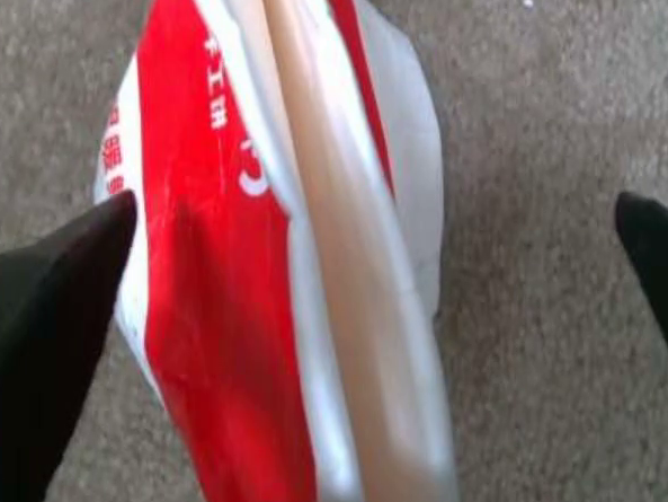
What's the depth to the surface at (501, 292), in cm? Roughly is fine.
It's 15 centimeters away.
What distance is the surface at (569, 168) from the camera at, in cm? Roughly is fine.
Roughly 16 centimeters.
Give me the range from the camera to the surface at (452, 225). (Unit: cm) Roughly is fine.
About 15 centimeters.
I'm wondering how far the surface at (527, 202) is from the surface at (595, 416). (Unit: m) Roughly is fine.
Around 0.05 meters, point to point.
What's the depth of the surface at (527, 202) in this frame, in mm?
Roughly 156 millimeters from the viewpoint.
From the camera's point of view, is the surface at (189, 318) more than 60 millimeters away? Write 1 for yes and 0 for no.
1
